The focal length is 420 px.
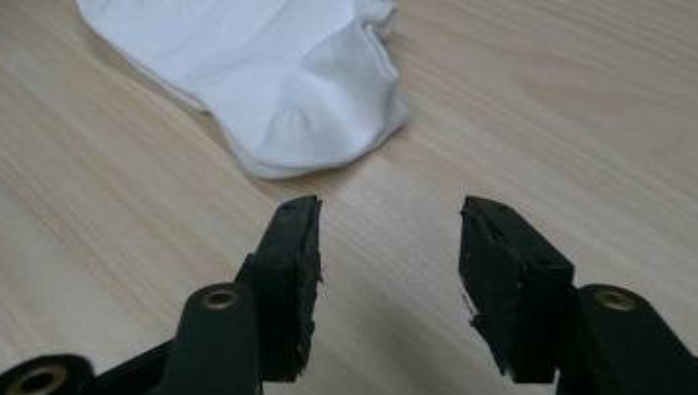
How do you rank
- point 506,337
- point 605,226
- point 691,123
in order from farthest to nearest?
point 691,123, point 605,226, point 506,337

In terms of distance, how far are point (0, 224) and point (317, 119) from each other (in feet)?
0.408

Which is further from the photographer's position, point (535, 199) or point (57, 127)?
point (57, 127)

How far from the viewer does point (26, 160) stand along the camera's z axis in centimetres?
17.1

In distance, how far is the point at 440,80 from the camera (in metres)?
0.184

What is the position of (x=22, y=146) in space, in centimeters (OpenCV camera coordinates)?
(-13.5, -2.1, 17.5)

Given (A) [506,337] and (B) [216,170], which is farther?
(B) [216,170]

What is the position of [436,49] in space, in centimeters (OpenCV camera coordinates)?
(4.0, -6.8, 19.3)

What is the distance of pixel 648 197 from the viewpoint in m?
0.152

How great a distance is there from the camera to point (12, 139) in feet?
0.581

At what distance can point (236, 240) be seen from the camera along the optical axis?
15.0 cm

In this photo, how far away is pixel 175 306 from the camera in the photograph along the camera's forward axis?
5.46 inches

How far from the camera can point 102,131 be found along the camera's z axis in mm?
177

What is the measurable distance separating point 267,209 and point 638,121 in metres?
0.151

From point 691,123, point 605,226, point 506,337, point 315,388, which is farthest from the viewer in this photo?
point 691,123

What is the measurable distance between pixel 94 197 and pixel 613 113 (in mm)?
208

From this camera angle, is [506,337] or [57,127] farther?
[57,127]

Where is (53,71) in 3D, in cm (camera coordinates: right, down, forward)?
(-13.7, -5.9, 19.7)

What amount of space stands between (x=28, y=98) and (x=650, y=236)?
257 millimetres

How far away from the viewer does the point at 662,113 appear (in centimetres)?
17.0

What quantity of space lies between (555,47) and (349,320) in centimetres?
15.3

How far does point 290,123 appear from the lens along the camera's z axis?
0.163m

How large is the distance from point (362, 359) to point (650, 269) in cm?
10.0
